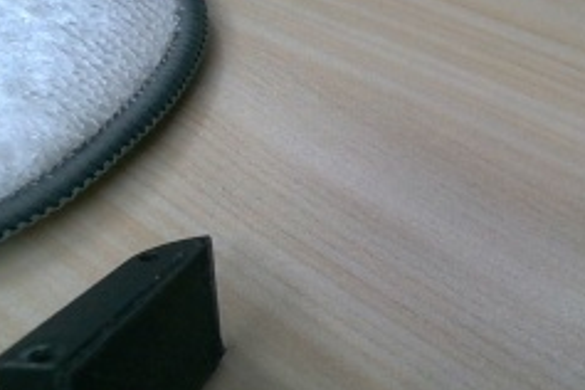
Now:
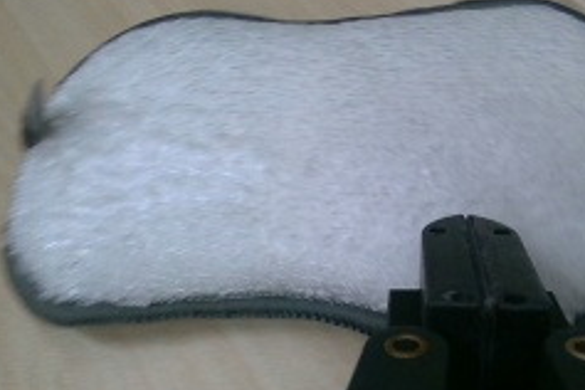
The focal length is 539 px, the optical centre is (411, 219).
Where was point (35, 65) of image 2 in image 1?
out of view
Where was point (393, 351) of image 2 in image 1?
on the gripper
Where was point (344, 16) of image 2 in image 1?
out of view
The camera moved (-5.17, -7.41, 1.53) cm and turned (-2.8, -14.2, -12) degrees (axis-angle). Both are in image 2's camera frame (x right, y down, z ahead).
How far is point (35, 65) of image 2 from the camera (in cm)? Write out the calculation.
Same point in image 1: out of view, so can't triangulate
Depth: about 18.2 cm
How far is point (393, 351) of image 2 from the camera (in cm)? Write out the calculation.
Same point in image 1: it moves with the camera, so can't triangulate
Depth: about 7.0 cm
